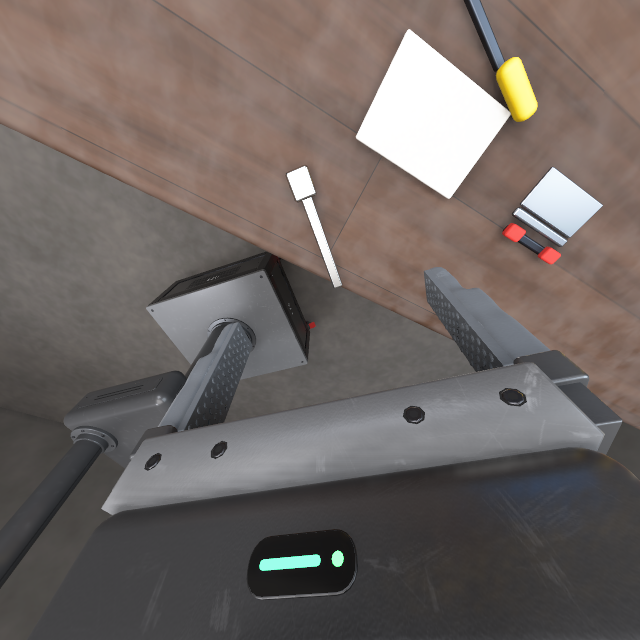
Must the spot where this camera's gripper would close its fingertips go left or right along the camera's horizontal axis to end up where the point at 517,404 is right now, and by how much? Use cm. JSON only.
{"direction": "right", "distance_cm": 3.5}

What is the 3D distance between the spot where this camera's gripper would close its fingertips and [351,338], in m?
1.289

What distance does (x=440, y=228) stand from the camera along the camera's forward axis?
0.329 meters

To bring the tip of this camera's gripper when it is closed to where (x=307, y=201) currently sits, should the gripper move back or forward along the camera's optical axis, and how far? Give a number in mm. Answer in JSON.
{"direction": "forward", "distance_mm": 154}

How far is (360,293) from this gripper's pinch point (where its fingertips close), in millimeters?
237

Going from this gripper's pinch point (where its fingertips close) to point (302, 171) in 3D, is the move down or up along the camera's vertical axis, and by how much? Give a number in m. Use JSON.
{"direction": "up", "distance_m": 0.162}

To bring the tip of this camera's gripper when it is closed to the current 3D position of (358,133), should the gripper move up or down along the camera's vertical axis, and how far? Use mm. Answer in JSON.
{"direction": "up", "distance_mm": 191}

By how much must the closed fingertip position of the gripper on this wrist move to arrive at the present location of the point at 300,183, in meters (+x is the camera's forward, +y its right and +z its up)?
(0.142, -0.028, 0.152)

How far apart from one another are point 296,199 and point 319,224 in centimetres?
4.0

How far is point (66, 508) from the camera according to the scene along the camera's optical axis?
5.172 feet

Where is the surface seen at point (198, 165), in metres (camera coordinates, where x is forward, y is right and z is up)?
(0.294, -0.139, 0.177)

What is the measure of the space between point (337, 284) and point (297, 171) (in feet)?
0.488

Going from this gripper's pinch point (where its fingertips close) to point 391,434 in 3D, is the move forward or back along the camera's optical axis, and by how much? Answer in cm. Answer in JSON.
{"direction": "back", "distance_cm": 9.8}

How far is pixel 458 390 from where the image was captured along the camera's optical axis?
2.37 inches

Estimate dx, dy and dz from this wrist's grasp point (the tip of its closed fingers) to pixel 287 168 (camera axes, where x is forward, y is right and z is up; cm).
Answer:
(14.0, -4.3, 16.9)

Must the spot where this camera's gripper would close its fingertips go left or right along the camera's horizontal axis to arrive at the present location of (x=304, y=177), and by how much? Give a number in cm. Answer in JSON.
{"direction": "left", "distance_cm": 2.4}

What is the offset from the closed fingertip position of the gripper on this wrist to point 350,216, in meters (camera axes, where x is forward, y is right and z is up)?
(0.168, 0.032, 0.125)

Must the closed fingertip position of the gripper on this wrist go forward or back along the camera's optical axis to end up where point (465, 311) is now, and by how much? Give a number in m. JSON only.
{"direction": "back", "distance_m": 0.053}

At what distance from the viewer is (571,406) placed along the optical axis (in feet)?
0.164
